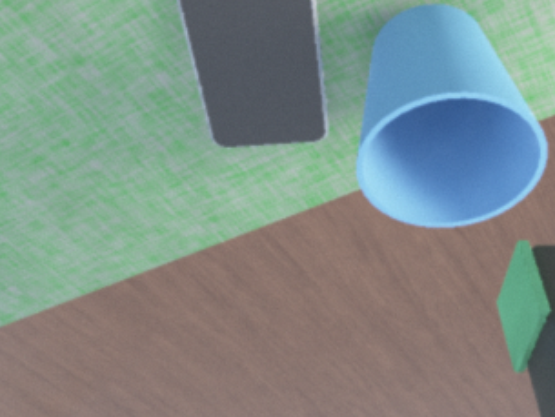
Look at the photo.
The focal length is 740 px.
viewer distance to the spot at <206, 250>	168.7 centimetres.
point-to-point distance the phone at <252, 24>–the spot at <8, 28>	13.4 centimetres.
straight-line distance the spot at <206, 250> to the cup at <448, 137>	131.9 centimetres.
